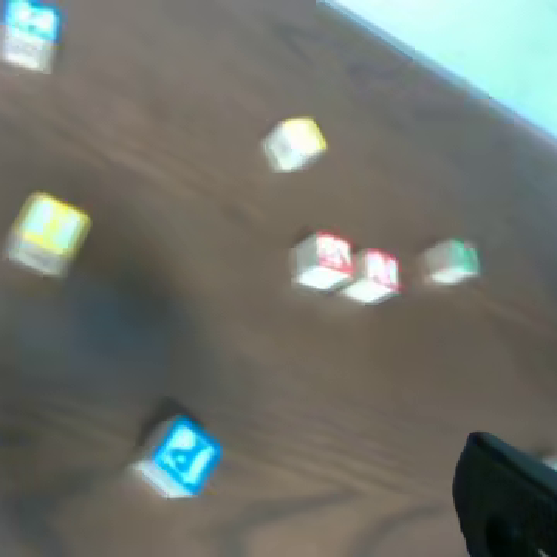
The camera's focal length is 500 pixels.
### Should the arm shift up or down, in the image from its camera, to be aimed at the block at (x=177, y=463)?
Down.

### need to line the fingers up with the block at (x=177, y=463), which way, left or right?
Left.

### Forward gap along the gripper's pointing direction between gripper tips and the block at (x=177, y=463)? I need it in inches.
About 4.7 in.

